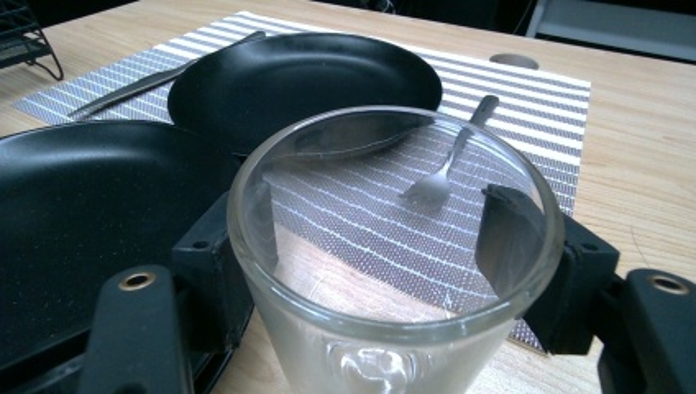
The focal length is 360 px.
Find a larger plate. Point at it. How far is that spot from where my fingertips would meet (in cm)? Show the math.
Where the fingertips would meet: at (375, 224), depth ≈ 11.2 cm
Larger plate: at (271, 81), depth ≈ 32.3 cm
Ahead = object depth - fingertip depth = 32.3 - 11.2 = 21.1 cm
Right of the fingertips ≈ -7.7 cm
Down from the fingertips ≈ -11.5 cm
Total distance = √(ahead² + right² + down²) = √(21.1² + (-7.7)² + (-11.5)²) = 25.2 cm
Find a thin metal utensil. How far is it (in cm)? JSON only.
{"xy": [425, 194], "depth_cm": 11.8}
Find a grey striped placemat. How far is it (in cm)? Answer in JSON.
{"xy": [537, 120], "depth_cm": 29.1}
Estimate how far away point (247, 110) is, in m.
0.286
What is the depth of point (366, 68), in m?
0.334
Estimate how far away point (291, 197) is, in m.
0.105
